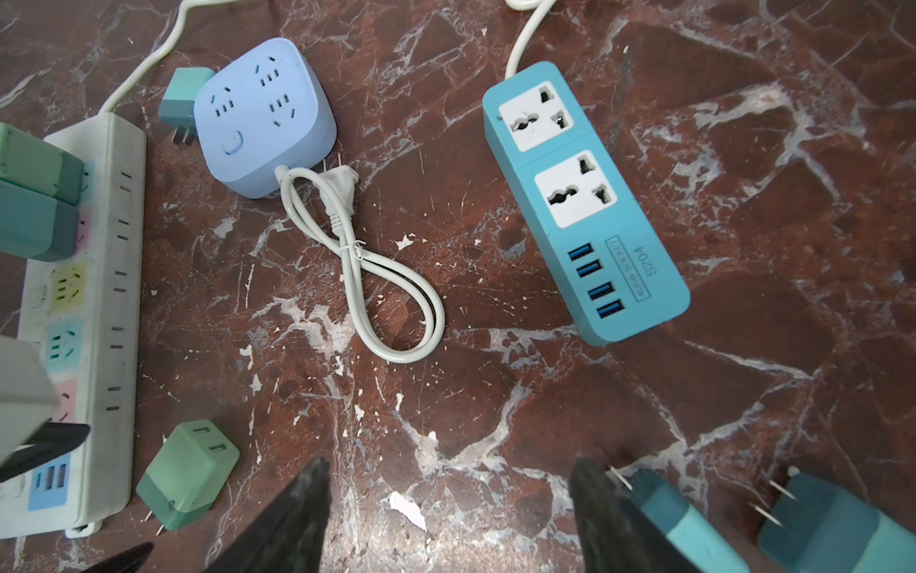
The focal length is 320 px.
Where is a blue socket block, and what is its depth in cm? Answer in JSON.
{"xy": [625, 291], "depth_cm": 16.4}
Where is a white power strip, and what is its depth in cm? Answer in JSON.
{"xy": [81, 293], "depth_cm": 24.3}
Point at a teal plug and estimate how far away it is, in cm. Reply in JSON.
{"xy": [189, 78], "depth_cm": 27.2}
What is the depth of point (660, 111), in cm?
20.8
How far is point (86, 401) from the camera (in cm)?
22.3
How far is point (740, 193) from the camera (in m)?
0.19
